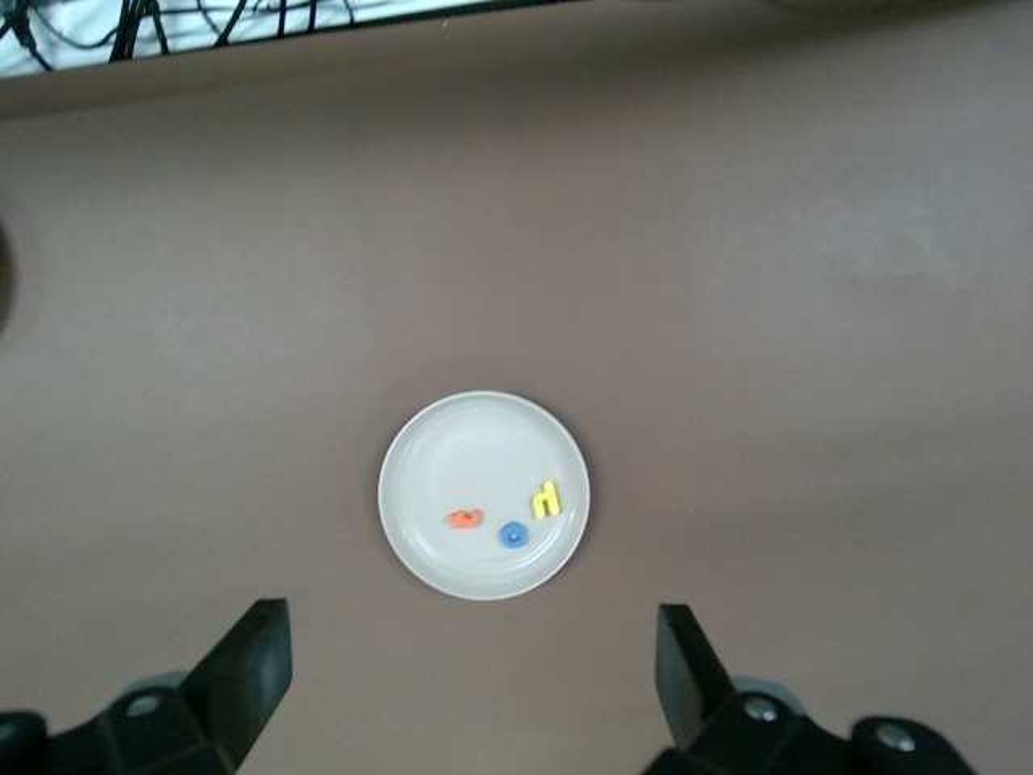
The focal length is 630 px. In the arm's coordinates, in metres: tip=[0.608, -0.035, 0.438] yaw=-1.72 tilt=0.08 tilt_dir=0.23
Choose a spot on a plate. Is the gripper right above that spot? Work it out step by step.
Plate: at (486, 493)
Where the gripper would land: (519, 435)
Error right in the picture ≈ -0.032 m
Error up in the picture ≈ -0.056 m
Picture right, in the arm's axes = (cos(yaw), sin(yaw)) = (cos(-1.72), sin(-1.72)) = (-0.149, -0.989)
Picture up, in the arm's axes = (-sin(yaw), cos(yaw)) = (0.989, -0.149)
Move = error right * picture right + error up * picture up = -0.032 * (-0.149, -0.989) + (-0.056) * (0.989, -0.149) = (-0.051, 0.040) m
New position = tip + move = (0.608, -0.035) + (-0.051, 0.040) = (0.557, 0.005) m
Distance to move = sqrt((-0.051)^2 + 0.040^2) = 0.065 m
Lined up (within 0.02 m)? 0.065 >= 0.02, so no
